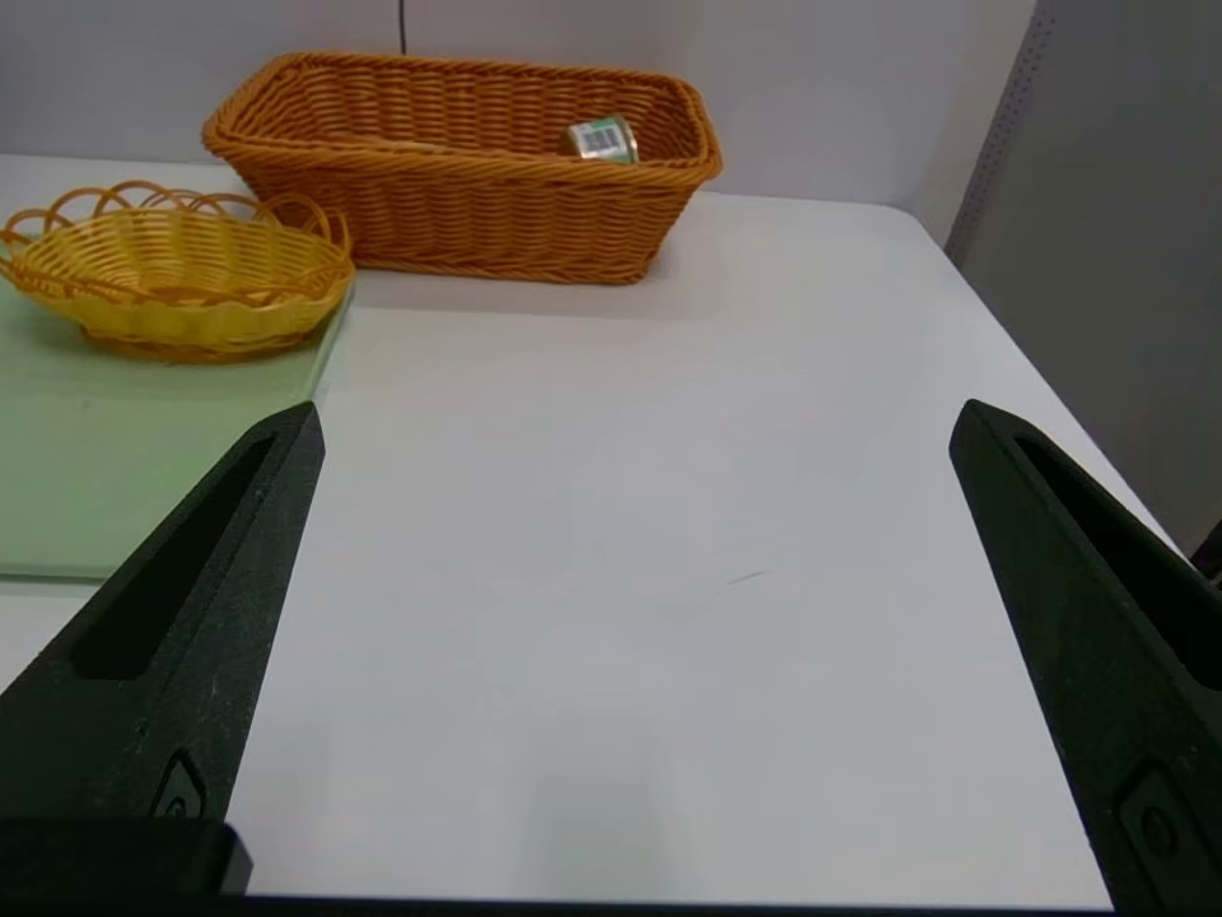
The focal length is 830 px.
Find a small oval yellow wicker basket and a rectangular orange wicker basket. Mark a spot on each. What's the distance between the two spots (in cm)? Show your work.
Small oval yellow wicker basket: pixel (173, 273), depth ≈ 46.2 cm
Rectangular orange wicker basket: pixel (461, 161), depth ≈ 43.8 cm
Offset across the image ≈ 17.3 cm
Depth offset = 46.2 − 43.8 = 2.4 cm
Straight-line distance = √(offset across the image² + depth offset²) = √(17.3² + 2.4²) = 17.5 cm
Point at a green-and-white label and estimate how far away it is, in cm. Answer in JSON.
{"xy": [601, 136], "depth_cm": 52.4}
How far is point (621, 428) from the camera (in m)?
0.410
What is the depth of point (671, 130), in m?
0.561
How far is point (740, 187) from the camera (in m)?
0.650
